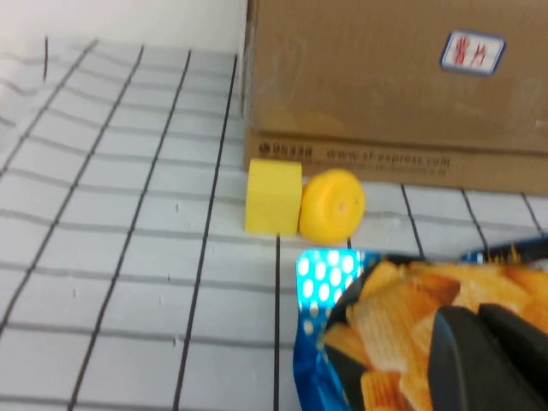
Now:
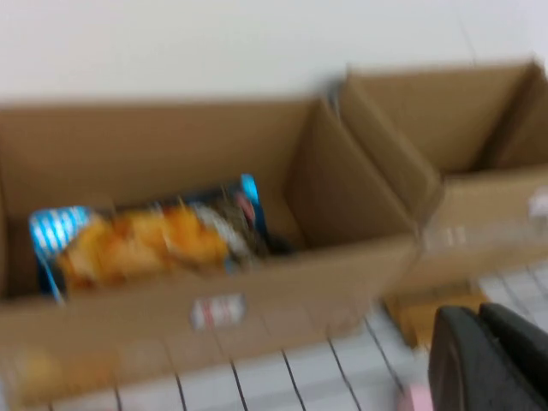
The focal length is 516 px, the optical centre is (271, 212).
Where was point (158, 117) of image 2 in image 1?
out of view
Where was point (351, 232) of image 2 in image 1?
out of view
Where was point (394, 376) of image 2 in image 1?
out of view
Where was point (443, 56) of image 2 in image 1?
out of view
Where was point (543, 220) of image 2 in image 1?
out of view
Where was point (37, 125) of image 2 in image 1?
out of view
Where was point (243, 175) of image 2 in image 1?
hidden
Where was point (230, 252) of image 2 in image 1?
hidden
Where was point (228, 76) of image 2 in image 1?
out of view
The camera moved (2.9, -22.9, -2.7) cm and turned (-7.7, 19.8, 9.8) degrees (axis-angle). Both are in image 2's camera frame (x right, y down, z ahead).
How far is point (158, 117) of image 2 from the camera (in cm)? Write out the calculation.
Same point in image 1: out of view, so can't triangulate
Depth ≈ 47.7 cm
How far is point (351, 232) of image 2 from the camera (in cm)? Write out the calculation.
Same point in image 1: out of view, so can't triangulate
Depth ≈ 48.5 cm
